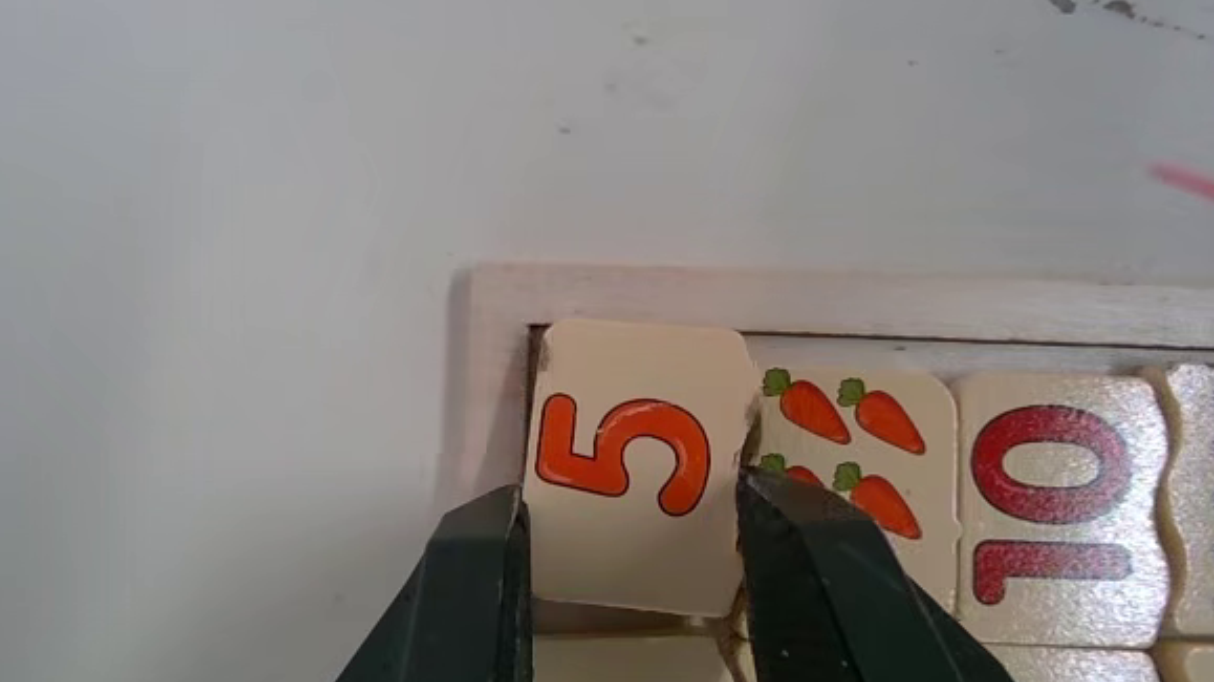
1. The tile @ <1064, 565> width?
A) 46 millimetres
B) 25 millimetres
B) 25 millimetres
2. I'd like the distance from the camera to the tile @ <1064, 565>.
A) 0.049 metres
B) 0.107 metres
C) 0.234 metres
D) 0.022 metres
B) 0.107 metres
